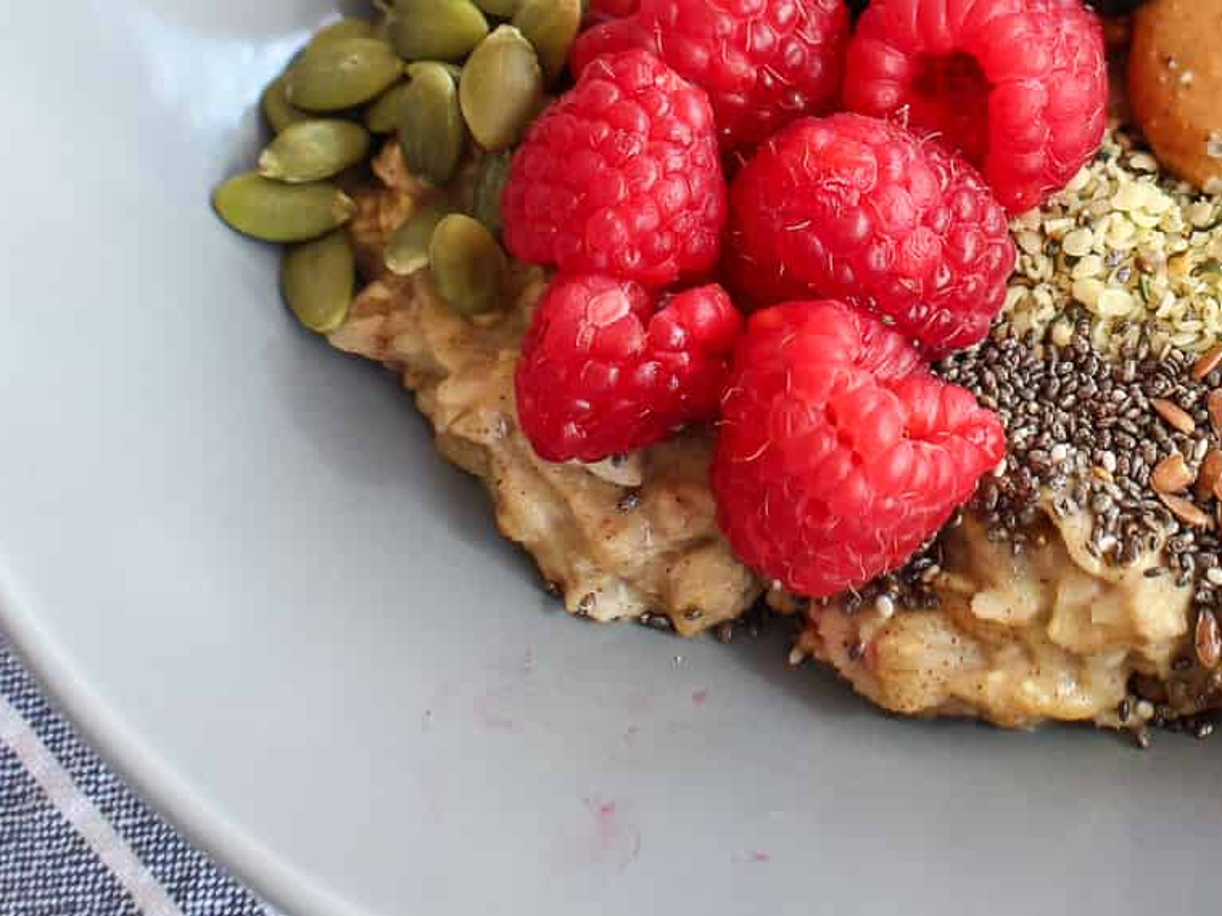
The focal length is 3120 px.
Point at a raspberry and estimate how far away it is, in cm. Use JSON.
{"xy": [841, 449], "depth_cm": 26.5}
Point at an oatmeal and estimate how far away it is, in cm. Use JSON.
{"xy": [1045, 123], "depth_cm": 28.9}
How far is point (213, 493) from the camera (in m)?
0.280
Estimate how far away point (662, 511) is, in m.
0.286
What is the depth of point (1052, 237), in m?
0.298
